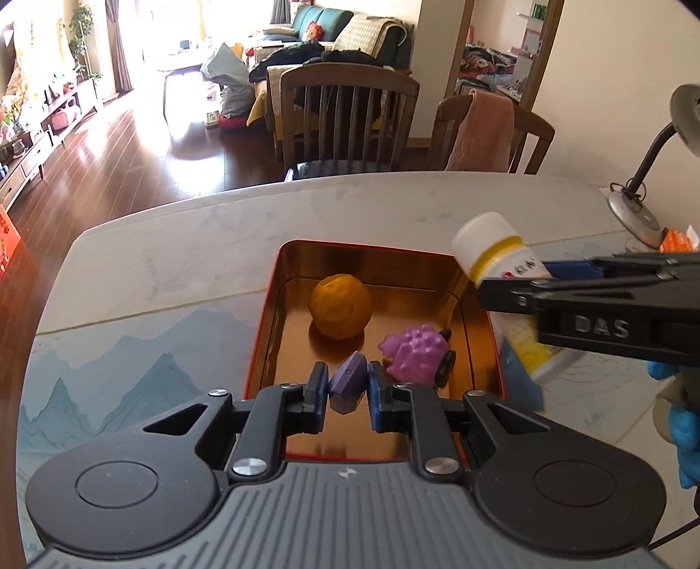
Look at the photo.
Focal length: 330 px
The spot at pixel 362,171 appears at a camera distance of 108.5 cm.
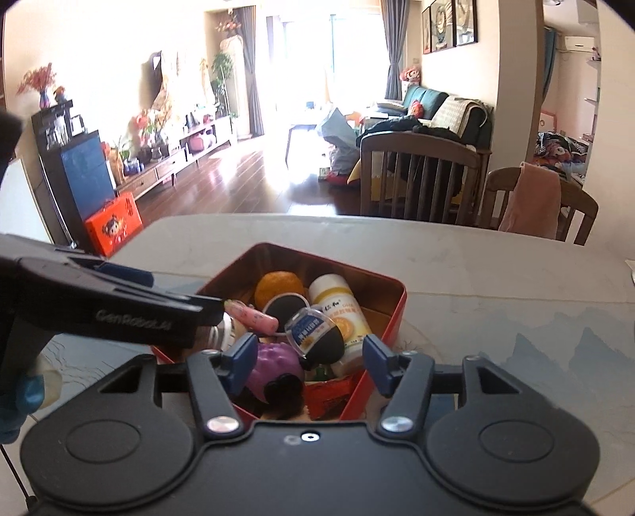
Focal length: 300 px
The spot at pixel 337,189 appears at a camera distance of 248.6 cm.
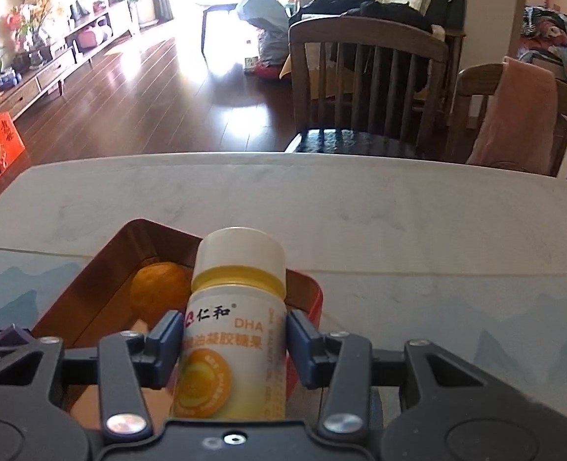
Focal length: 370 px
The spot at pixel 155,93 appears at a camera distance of 234.3 cm.
